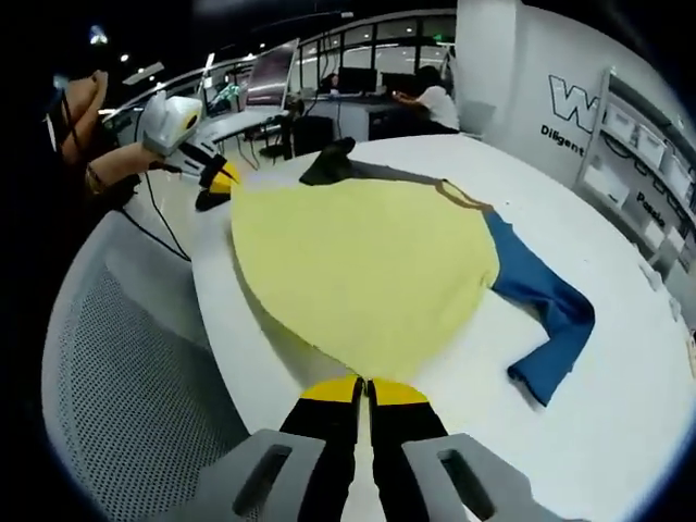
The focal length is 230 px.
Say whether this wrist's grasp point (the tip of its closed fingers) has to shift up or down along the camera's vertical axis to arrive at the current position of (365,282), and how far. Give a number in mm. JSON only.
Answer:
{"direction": "up", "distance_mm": 45}

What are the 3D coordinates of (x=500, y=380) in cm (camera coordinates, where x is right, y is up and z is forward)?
(14.2, -10.9, 18.3)

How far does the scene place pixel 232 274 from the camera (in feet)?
0.887

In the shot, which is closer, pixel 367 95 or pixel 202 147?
pixel 202 147

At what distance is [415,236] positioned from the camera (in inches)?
12.56

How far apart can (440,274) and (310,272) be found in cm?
15.6

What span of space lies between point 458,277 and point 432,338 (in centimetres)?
9.7

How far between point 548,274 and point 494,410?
0.818ft

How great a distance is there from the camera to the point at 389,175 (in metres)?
0.468

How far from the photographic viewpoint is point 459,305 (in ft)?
0.785

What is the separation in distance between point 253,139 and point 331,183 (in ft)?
12.963

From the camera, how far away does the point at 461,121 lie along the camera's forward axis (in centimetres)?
172.3

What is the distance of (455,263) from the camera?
0.283 m

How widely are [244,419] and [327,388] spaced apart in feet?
0.442

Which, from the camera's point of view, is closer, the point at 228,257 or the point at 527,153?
the point at 228,257

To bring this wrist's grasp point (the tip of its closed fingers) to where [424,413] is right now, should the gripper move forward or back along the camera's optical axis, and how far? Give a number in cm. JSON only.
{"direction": "back", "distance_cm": 5.7}

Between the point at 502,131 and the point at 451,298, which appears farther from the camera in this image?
the point at 502,131

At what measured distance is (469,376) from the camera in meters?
0.189

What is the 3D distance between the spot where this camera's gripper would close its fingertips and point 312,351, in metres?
0.100

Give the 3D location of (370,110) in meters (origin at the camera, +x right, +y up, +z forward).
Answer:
(0.083, 1.467, 1.704)

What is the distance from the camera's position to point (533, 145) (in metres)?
1.632

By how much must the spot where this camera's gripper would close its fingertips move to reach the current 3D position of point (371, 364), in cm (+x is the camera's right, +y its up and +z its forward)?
(-0.3, -2.3, 5.6)

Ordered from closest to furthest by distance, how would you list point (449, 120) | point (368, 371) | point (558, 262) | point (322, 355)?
point (368, 371) → point (322, 355) → point (558, 262) → point (449, 120)

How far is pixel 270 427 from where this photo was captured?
152mm

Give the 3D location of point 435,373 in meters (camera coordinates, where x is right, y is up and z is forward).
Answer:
(0.070, -0.095, 0.193)

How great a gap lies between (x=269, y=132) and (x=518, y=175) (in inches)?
152.99

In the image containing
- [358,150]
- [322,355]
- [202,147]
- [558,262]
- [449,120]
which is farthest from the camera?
[449,120]
